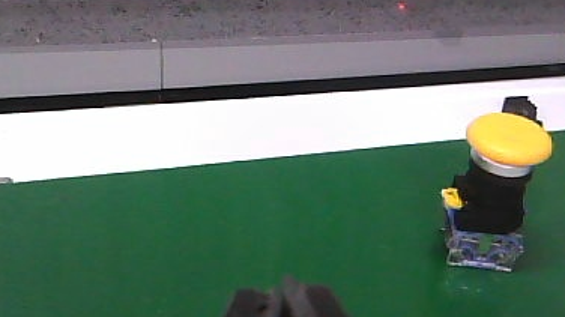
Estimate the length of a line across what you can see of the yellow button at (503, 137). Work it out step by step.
Physical size ≈ 4.0 cm
Endpoints: (468, 126), (550, 153)
Size in pixels = √((550 - 468)² + (153 - 126)²) = 86 px
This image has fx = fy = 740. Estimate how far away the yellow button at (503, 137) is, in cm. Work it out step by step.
Distance = focal length × physical size / size in pixels = 740 × 4.0 / 86 = 34.4 cm
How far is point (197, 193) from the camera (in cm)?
41.1
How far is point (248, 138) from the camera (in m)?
0.578
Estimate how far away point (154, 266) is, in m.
0.362
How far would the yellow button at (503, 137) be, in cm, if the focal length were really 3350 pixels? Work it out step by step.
Distance = focal length × physical size / size in pixels = 3350 × 4.0 / 86 = 155.8 cm
